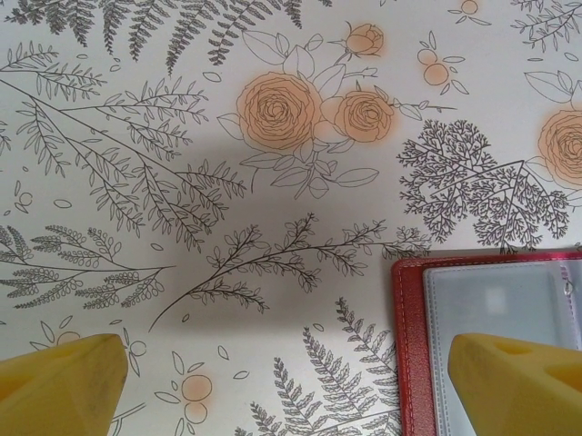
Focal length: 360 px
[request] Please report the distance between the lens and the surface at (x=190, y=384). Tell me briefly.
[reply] Around 15.1 centimeters.
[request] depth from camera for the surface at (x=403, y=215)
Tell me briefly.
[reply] The surface at (x=403, y=215) sits about 16.4 centimeters away.
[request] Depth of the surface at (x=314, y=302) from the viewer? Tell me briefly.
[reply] Looks like 15.7 centimeters.
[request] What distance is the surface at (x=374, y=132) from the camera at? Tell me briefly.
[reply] 16.9 centimeters.
